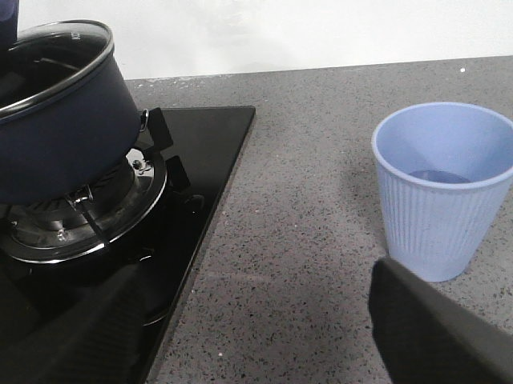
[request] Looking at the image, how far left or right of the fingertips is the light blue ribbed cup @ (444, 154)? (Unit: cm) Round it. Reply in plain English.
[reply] Compared with the fingertips, the light blue ribbed cup sits off to the side by 13 cm to the right.
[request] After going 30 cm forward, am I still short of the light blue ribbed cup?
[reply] no
